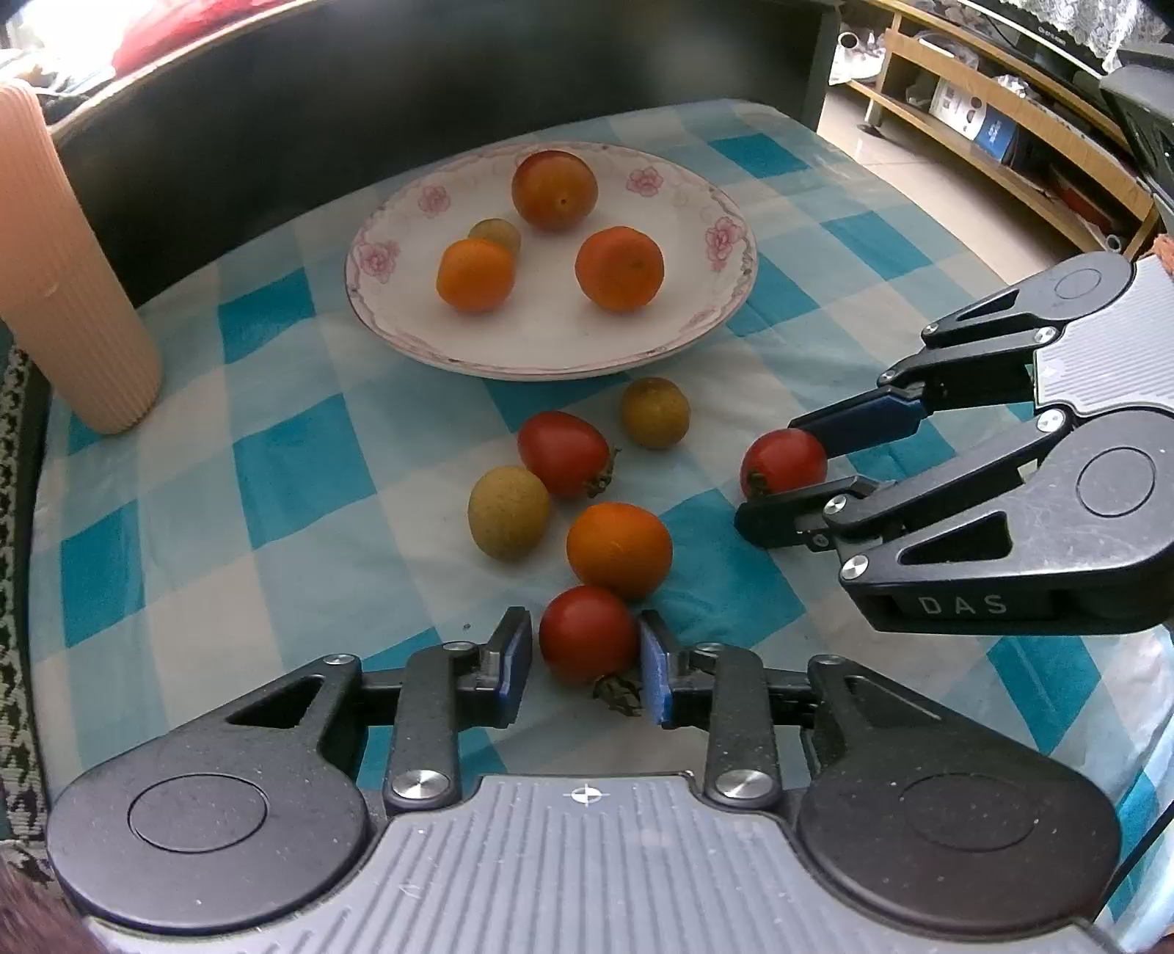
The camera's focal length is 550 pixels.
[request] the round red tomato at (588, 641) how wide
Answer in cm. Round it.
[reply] Somewhere near 3 cm.
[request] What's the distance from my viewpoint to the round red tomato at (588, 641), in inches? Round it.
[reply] Estimated at 6 in.
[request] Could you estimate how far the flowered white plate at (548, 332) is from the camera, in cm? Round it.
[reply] Roughly 22 cm.
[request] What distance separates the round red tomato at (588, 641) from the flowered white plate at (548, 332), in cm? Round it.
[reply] The distance is about 13 cm.
